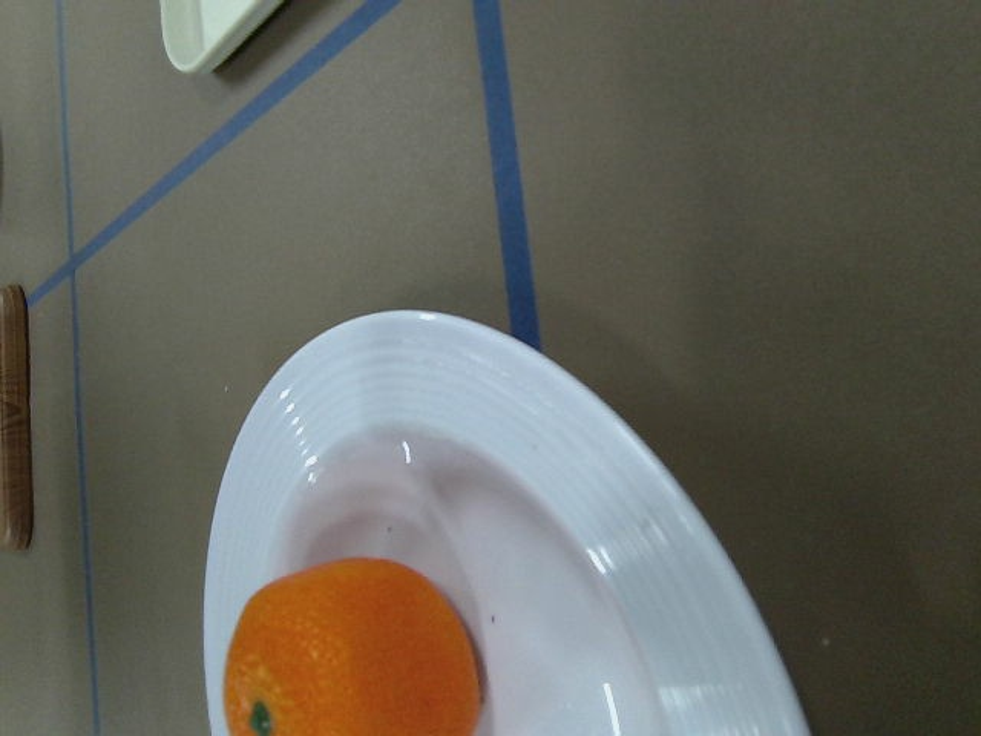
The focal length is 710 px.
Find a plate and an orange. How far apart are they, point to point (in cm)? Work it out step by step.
Plate: at (417, 437), depth ≈ 19.1 cm
Orange: at (348, 647), depth ≈ 17.4 cm
Gap across the image ≈ 5.2 cm
Depth gap = 19.1 − 17.4 = 1.7 cm
Total distance = √(gap across the image² + depth gap²) = √(5.2² + 1.7²) = 5.5 cm
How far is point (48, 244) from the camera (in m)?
0.526
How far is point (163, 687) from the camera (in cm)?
38.5
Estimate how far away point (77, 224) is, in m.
0.480
